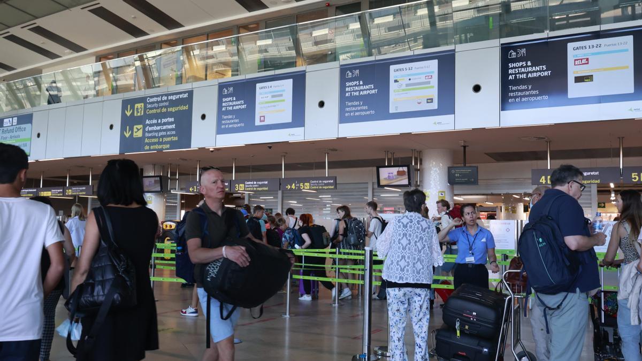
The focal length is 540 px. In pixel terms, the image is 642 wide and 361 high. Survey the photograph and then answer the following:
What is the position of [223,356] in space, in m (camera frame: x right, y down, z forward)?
(-0.60, 1.09, 3.32)

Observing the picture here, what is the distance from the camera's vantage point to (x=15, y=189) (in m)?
2.51

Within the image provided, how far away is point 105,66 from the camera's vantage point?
15391 mm

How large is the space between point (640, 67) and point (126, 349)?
9.23m

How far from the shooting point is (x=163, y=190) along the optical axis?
16.5m

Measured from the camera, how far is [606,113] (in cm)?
914

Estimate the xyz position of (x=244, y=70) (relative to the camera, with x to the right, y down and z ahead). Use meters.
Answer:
(-1.86, -2.67, 12.98)

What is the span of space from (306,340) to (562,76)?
667 centimetres

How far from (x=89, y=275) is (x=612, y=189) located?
1606cm

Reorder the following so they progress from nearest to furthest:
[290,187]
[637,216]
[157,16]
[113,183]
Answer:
1. [113,183]
2. [637,216]
3. [290,187]
4. [157,16]

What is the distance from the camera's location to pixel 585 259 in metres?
3.65

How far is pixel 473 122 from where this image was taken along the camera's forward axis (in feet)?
33.3

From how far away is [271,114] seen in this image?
1235cm

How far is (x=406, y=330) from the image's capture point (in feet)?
22.7

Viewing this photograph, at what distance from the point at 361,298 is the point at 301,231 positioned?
1691mm

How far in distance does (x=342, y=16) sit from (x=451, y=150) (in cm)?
417

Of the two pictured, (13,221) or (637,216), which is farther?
(637,216)

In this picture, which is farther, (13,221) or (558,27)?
(558,27)

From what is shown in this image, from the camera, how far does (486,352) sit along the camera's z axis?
4.06 metres

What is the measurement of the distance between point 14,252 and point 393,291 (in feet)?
9.18

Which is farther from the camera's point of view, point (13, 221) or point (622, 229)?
point (622, 229)

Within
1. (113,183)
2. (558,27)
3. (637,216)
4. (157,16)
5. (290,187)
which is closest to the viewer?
(113,183)

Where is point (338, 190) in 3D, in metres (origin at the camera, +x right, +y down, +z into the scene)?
(0.59, 0.34, 18.16)
